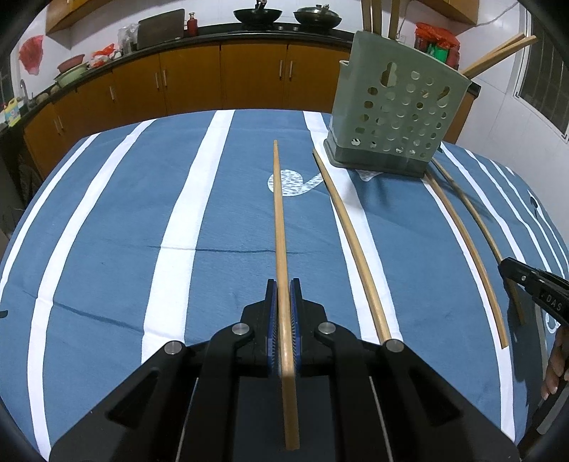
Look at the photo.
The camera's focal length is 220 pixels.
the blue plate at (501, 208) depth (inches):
not in this picture
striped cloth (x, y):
(178, 199)
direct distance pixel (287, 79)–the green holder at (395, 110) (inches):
47.3
